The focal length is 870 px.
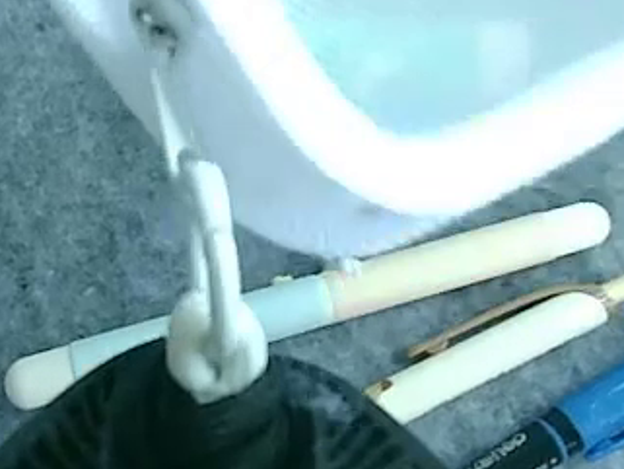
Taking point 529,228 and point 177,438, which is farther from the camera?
point 529,228

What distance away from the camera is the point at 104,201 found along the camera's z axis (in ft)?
0.665

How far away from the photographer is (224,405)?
108 mm

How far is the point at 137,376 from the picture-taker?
118mm

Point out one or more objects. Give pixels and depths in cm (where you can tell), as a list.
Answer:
- blue marker (613, 405): 19.8 cm
- slider (150, 22)
- pale blue cap (296, 308): 19.4 cm
- gold clip (481, 322): 20.5 cm

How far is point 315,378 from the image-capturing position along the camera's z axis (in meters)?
0.118

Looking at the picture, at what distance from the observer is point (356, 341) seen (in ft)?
0.669

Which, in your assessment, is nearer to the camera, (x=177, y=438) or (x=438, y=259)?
(x=177, y=438)

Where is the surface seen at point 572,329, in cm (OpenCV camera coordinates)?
(5.9, 2.2, 20.4)

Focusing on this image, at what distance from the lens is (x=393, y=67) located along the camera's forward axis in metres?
0.206

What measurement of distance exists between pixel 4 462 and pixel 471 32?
15.5 centimetres

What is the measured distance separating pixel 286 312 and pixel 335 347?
0.016m

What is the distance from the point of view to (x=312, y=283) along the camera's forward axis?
197 millimetres

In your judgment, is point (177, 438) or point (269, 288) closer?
point (177, 438)

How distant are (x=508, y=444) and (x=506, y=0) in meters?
0.106

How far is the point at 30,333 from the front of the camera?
193 millimetres

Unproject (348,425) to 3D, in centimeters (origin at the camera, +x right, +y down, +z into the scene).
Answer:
(0.5, 2.3, 10.9)

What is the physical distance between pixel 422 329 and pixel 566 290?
1.36 inches
